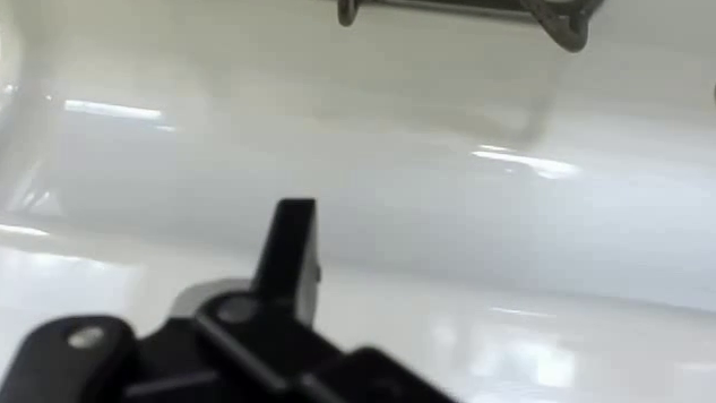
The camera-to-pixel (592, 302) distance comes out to 309 mm.
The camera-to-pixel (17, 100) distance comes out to 430 mm.
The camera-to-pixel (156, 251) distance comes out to 320 mm.
